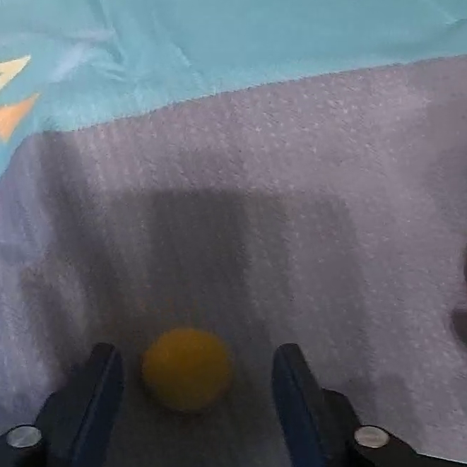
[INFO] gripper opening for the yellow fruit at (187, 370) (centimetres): 2.7
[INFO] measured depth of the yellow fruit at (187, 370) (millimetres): 118
